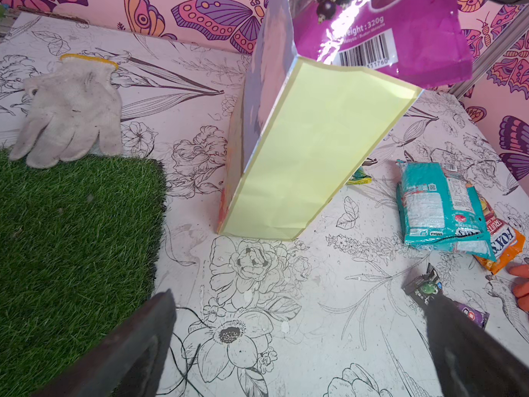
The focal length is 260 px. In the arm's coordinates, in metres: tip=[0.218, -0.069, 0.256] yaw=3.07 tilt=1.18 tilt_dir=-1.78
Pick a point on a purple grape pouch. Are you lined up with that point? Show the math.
Purple grape pouch: pixel (395, 32)
Spot straight below the gripper: (219, 364)
Error right in the picture ~ 0.061 m
Error up in the picture ~ 0.162 m
Picture right, in the arm's axes = (cos(yaw), sin(yaw)) = (cos(3.07), sin(3.07)) = (-0.997, 0.072)
Picture up, in the arm's axes = (-sin(yaw), cos(yaw)) = (-0.072, -0.997)
Move = error right * picture right + error up * picture up = 0.061 * (-0.997, 0.072) + 0.162 * (-0.072, -0.997) = (-0.072, -0.157) m
Target = tip + move = (0.218, -0.069) + (-0.072, -0.157) = (0.146, -0.226) m
Distance to move = sqrt((-0.072)**2 + (-0.157)**2) = 0.173 m
Lined up (within 0.02 m)? 0.173 >= 0.02, so no
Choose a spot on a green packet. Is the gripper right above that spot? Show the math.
Green packet: pixel (439, 204)
Spot straight below the gripper: (219, 364)
Error right in the picture ~ 0.330 m
Error up in the picture ~ 0.210 m
Picture right, in the arm's axes = (cos(yaw), sin(yaw)) = (cos(3.07), sin(3.07)) = (-0.997, 0.072)
Picture up, in the arm's axes = (-sin(yaw), cos(yaw)) = (-0.072, -0.997)
Move = error right * picture right + error up * picture up = 0.330 * (-0.997, 0.072) + 0.210 * (-0.072, -0.997) = (-0.344, -0.186) m
Target = tip + move = (0.218, -0.069) + (-0.344, -0.186) = (-0.126, -0.255) m
Distance to move = sqrt((-0.344)**2 + (-0.186)**2) = 0.391 m
Lined up (within 0.02 m)? 0.391 >= 0.02, so no
